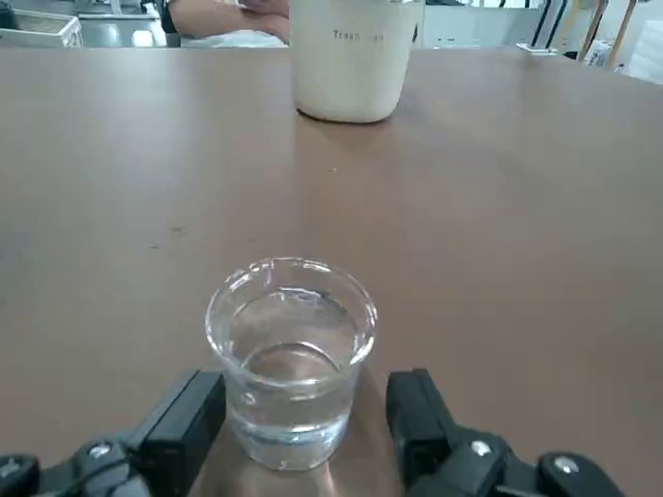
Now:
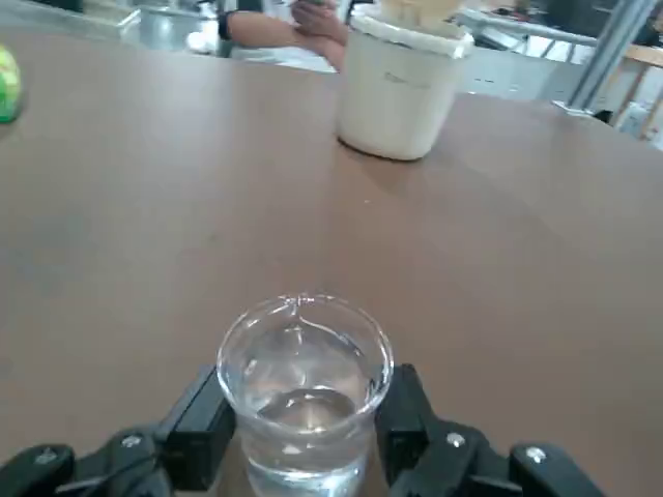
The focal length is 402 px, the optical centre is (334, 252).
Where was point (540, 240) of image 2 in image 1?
[521, 182]
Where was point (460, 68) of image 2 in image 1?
[413, 14]
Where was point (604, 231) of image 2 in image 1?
[586, 164]
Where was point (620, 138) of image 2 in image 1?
[591, 72]
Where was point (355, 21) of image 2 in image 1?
out of view
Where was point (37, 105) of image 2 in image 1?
out of view
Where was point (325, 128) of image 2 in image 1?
[285, 105]
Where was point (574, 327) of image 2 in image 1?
[569, 264]
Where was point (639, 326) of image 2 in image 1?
[635, 253]
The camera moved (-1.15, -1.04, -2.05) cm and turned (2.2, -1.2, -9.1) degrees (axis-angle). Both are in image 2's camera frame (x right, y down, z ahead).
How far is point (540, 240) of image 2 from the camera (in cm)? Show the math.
Match in image 1: (521, 182)
Lens distortion: small
With the camera's turn undone = (521, 182) rotated by (-2.2, 1.2, 9.1) degrees = (538, 228)
Disparity in y = 228 − 240 = -12 px
Pixels from centre = 228 − 252 = -24 px
Depth = (focal length × move down − pixels from centre × move ahead) ÷ disparity = (402 × (-1.04) − (-24) × (-2.05)) ÷ (-12) = (-418.08 − 49.2) ÷ (-12) = -467.28 ÷ (-12) = 38.9 cm
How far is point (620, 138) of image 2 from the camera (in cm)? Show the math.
Match in image 1: (591, 72)
Lens distortion: small
With the camera's turn undone = (591, 72) rotated by (-2.2, 1.2, 9.1) degrees = (623, 131)
Disparity in y = 131 − 138 = -7 px, too small to triangulate
Estimated depth ≈ 74.4 cm
